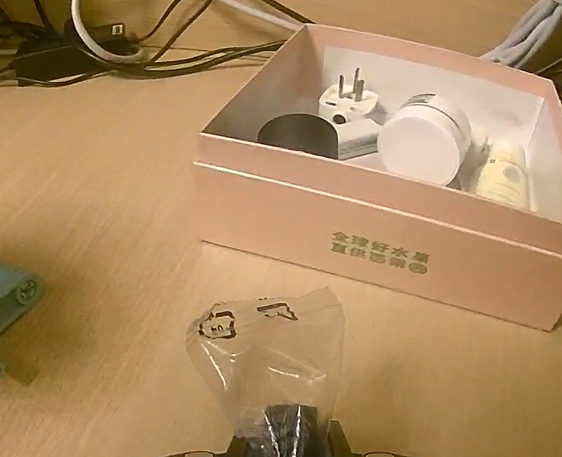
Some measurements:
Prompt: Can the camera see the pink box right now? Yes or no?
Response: Yes

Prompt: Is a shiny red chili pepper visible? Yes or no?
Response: No

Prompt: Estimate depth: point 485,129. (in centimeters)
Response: Somewhere near 38.4 centimeters.

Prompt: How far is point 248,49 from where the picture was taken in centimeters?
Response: Around 47.2 centimeters.

